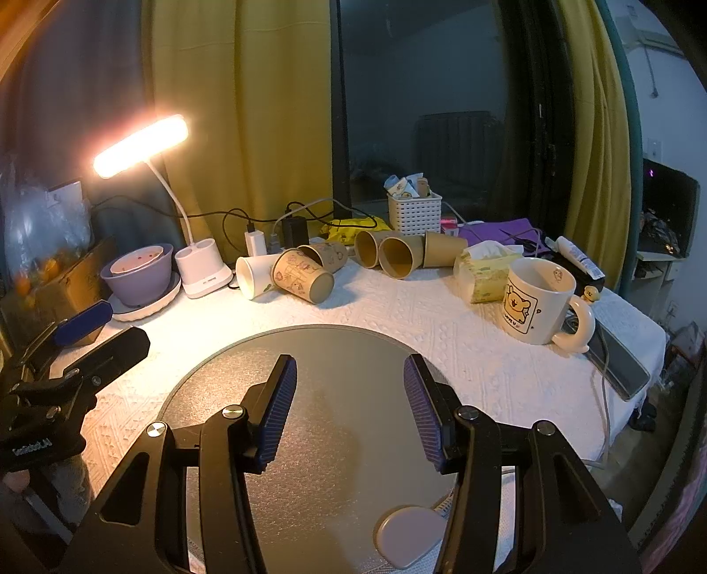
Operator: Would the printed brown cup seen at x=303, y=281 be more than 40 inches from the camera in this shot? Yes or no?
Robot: No.
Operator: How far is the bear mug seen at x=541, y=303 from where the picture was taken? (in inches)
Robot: 10.2
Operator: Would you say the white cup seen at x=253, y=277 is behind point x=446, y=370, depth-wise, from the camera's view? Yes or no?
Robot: Yes.
